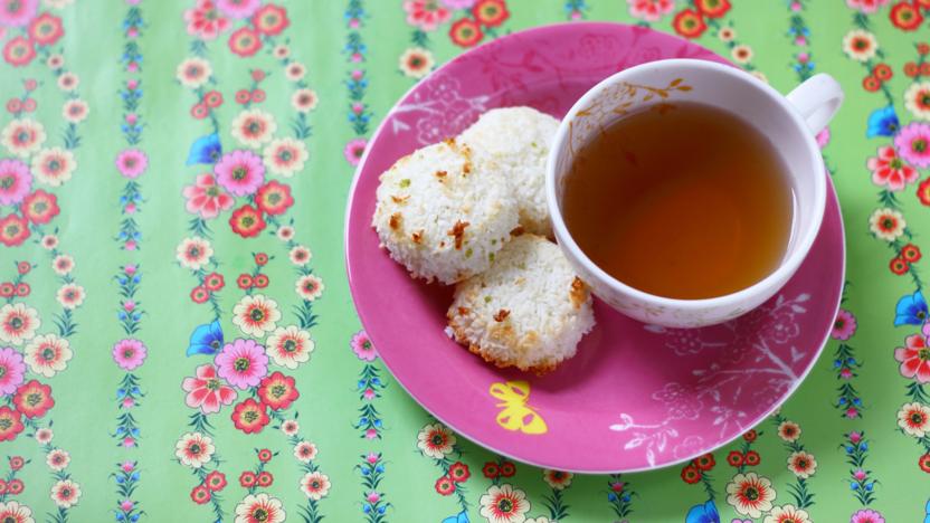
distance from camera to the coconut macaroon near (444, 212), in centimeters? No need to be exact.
Approximately 45 centimeters.
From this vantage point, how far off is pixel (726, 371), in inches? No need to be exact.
Approximately 18 inches.
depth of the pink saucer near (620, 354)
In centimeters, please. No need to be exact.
Approximately 46 centimeters.
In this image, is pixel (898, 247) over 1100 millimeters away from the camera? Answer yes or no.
No.
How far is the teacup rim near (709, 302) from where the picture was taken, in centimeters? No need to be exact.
Approximately 41 centimeters.
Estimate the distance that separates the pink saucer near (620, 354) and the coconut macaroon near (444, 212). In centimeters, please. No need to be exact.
Approximately 8 centimeters.
